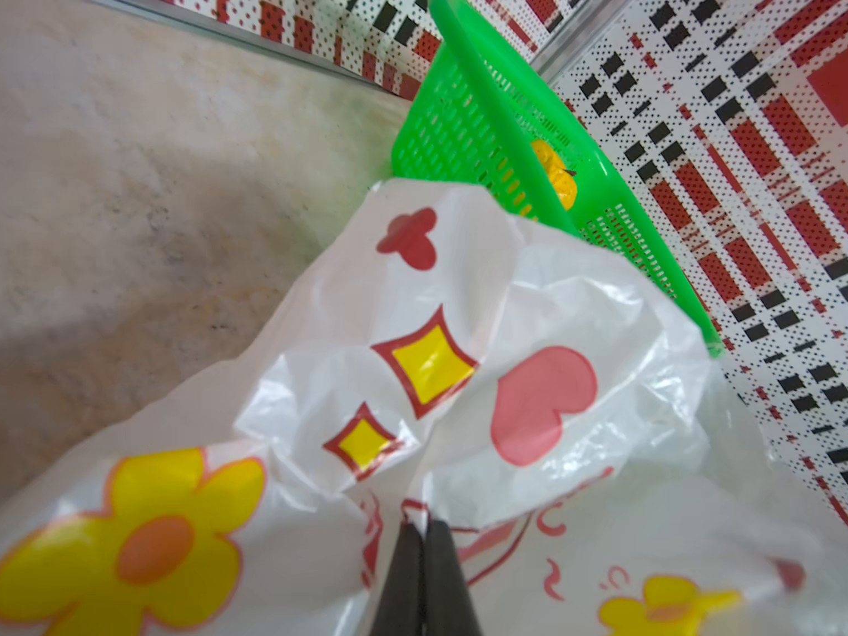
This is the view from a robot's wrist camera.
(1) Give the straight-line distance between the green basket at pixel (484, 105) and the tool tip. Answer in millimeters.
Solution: From the fingertips, the distance to the green basket comes to 183 millimeters.
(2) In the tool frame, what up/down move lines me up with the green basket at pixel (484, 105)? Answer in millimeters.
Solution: The TCP, moving up or down in the gripper frame to center on the green basket at pixel (484, 105), needs to go 97 millimeters up.
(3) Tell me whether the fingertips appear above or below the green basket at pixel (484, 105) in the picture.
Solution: The fingertips appear below the green basket at pixel (484, 105) in the picture.
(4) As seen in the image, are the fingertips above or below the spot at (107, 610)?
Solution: The fingertips appear above the spot at (107, 610) in the image.
